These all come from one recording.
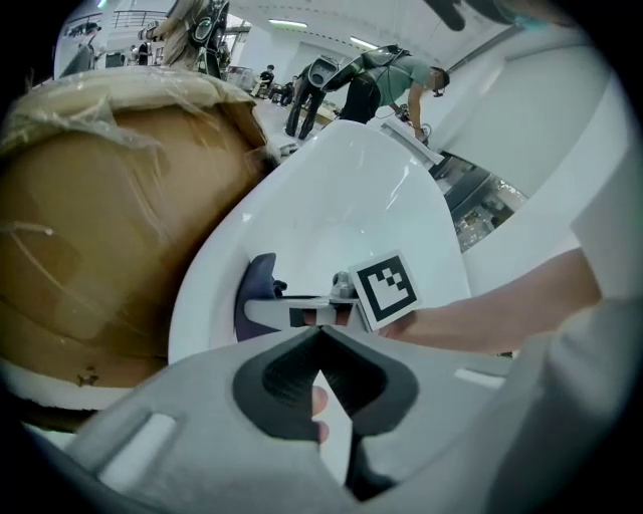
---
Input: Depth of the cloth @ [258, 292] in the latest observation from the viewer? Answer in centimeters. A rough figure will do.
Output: roughly 17 cm
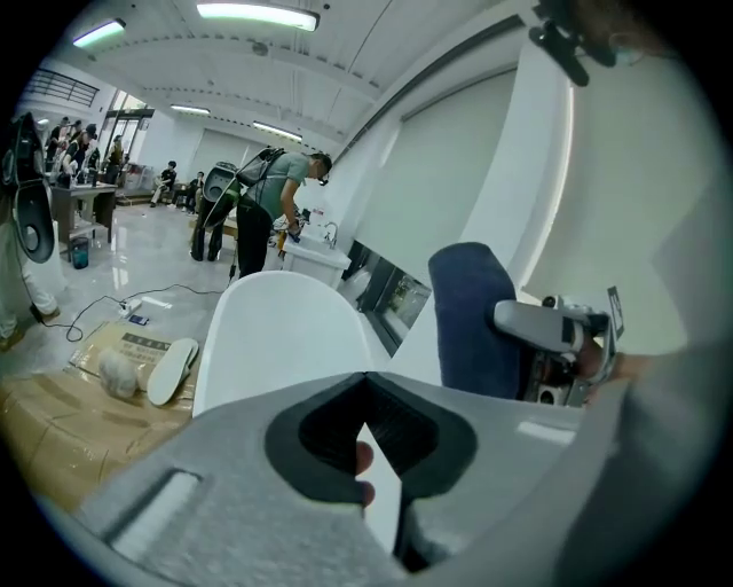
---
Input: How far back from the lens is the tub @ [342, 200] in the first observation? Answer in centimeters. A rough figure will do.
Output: roughly 87 cm
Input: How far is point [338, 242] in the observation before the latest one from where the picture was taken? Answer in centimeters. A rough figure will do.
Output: roughly 85 cm
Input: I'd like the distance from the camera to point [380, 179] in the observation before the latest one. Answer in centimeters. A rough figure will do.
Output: roughly 82 cm
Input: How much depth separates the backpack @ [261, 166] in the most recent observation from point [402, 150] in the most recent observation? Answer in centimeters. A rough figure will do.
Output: roughly 42 cm
